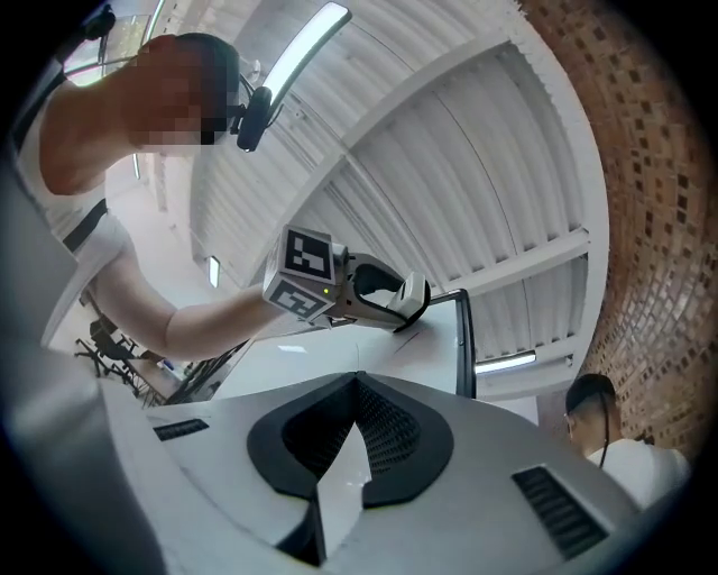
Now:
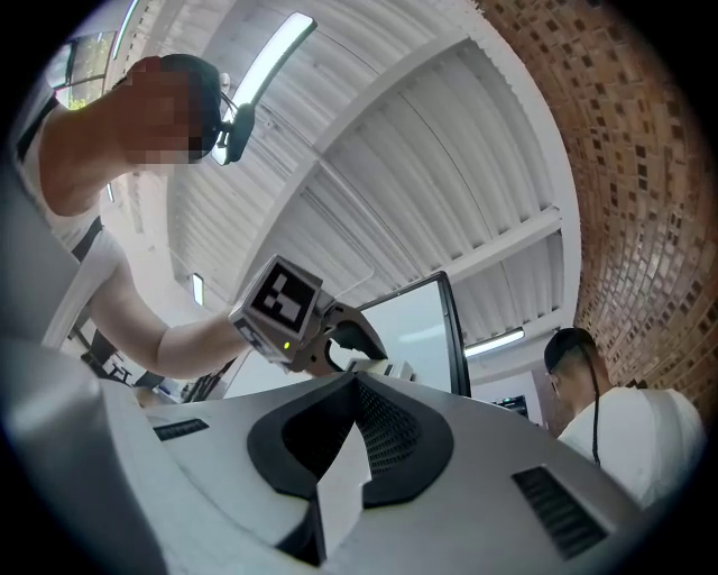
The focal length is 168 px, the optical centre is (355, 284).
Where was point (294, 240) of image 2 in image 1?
hidden
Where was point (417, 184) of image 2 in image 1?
[445, 189]
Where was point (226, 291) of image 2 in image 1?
[240, 276]
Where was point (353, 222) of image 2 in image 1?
[375, 222]
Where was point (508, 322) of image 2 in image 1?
[521, 344]
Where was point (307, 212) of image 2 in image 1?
[329, 207]
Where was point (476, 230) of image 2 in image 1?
[501, 244]
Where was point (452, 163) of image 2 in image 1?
[484, 171]
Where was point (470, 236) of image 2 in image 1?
[494, 249]
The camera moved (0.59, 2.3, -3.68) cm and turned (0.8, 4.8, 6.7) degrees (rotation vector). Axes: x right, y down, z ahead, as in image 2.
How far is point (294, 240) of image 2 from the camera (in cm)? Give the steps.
Same point in image 1: hidden, so can't triangulate
Estimated depth ≈ 190.5 cm
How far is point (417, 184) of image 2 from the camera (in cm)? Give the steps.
Same point in image 1: (445, 189)
Lens distortion: too large to triangulate
Estimated depth ≈ 125.5 cm
